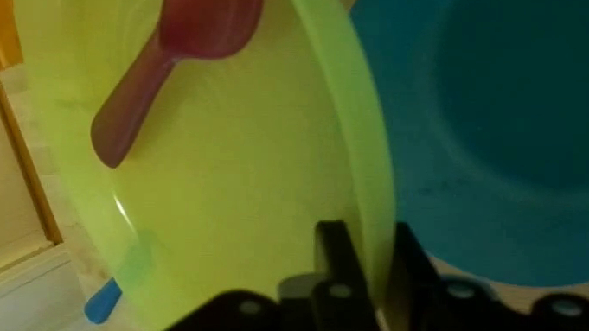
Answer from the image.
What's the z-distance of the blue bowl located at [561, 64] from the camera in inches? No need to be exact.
9 in

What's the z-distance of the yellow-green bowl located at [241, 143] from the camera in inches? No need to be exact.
9 in

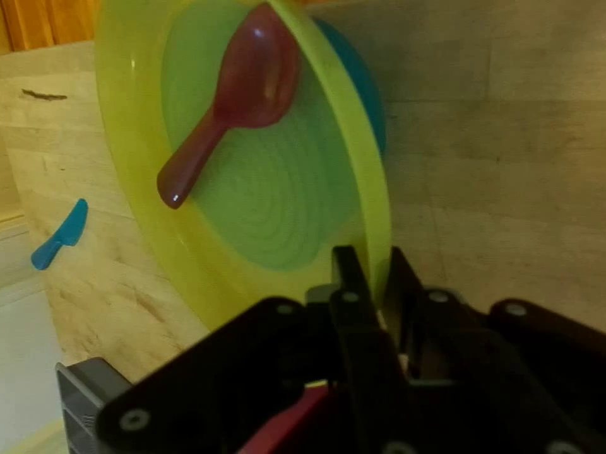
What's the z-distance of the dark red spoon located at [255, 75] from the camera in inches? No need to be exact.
7 in

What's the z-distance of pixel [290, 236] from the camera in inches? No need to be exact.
9 in

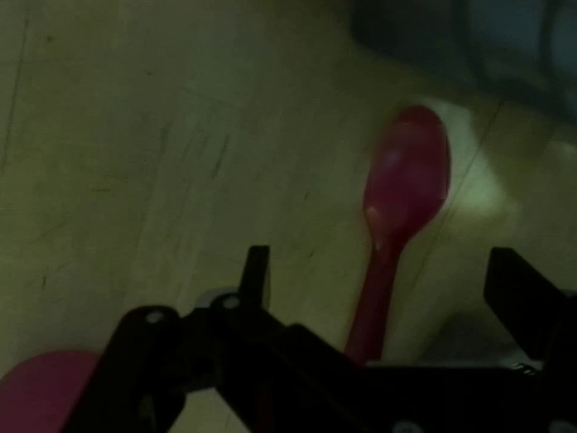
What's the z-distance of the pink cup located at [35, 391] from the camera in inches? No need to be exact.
6 in

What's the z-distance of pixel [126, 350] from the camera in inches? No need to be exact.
4 in

